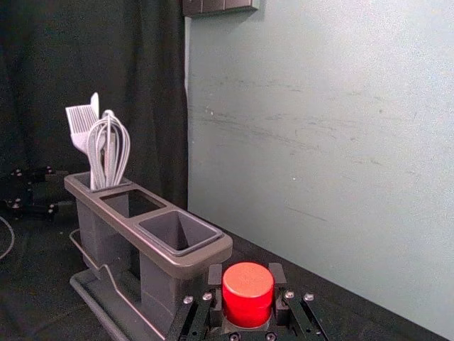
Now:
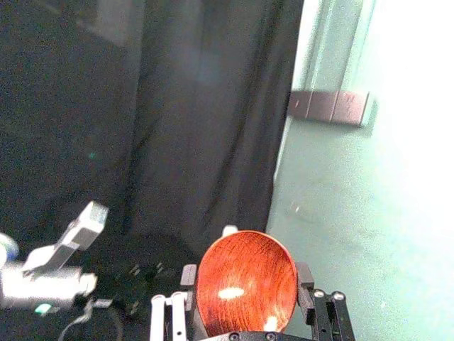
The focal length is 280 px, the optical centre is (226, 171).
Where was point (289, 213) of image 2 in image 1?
[206, 118]
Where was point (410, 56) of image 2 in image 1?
out of view
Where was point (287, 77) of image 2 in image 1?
out of view
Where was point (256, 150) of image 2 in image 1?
[159, 60]
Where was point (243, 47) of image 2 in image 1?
out of view
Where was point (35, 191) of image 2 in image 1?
out of view
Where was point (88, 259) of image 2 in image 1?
out of view
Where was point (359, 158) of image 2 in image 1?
[257, 44]
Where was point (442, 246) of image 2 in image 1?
[332, 111]
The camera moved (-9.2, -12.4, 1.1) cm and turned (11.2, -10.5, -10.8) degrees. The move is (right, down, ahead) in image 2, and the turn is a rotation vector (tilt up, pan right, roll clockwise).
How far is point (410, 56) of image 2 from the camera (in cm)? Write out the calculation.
Match in image 1: out of view, so can't triangulate
Depth ≈ 67.8 cm
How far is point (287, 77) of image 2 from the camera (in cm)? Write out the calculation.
Match in image 1: out of view, so can't triangulate
Depth ≈ 91.2 cm
